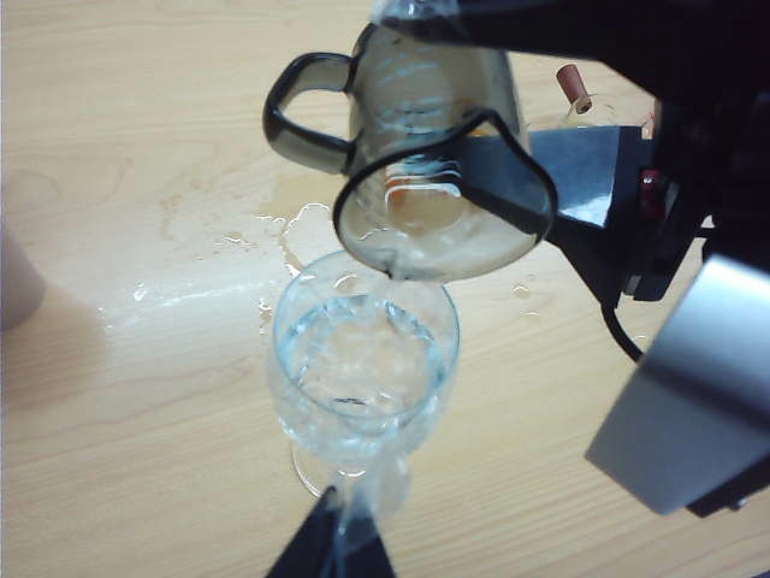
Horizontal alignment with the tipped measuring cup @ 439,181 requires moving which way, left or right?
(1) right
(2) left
1

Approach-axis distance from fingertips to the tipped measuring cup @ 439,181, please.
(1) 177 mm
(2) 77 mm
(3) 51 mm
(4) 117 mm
2

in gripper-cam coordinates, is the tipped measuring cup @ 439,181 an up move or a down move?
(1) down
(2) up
2

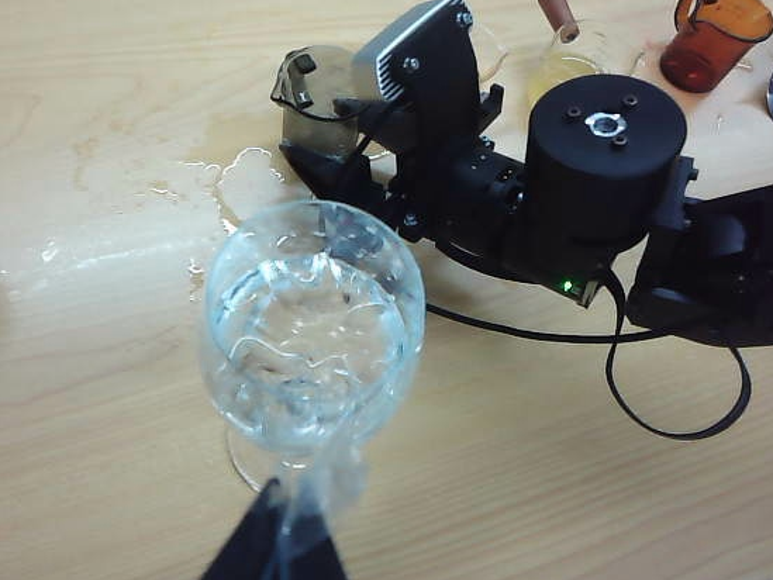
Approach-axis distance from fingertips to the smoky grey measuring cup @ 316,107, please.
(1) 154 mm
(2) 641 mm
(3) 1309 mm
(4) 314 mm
4

